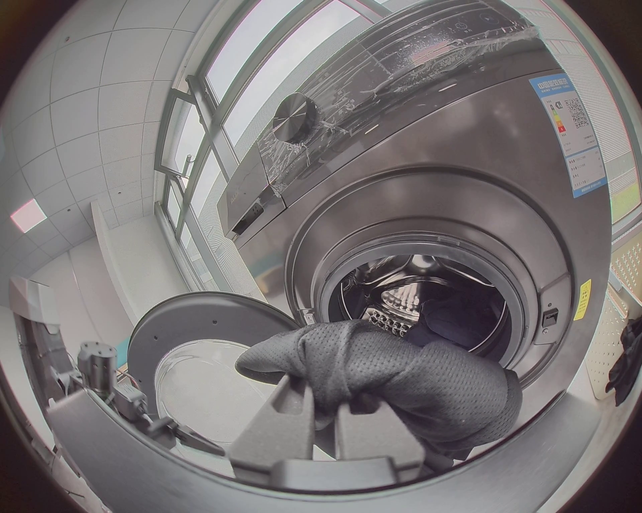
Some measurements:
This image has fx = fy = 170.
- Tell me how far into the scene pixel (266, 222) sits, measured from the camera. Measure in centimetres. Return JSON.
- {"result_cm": 27}
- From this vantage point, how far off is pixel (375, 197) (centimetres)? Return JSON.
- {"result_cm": 17}
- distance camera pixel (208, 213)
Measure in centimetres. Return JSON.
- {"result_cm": 196}
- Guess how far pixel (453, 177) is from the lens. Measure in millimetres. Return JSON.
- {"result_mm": 122}
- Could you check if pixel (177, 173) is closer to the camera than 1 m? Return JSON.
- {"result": false}
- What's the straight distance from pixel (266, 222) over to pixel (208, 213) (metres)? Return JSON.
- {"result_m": 2.23}
